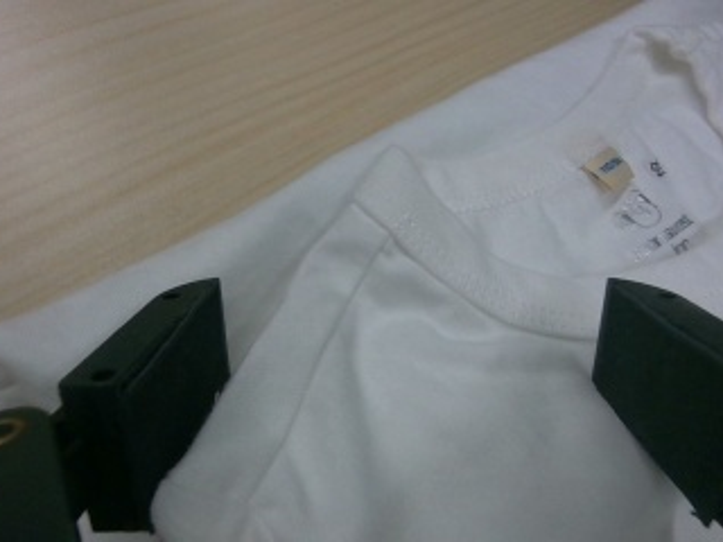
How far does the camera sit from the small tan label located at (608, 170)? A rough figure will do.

15 centimeters

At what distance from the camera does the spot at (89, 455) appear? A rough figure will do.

7 centimeters

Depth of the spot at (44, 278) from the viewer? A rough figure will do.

11 centimeters

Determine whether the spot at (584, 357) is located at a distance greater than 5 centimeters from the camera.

Yep

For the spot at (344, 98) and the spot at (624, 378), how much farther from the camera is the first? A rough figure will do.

7 centimeters

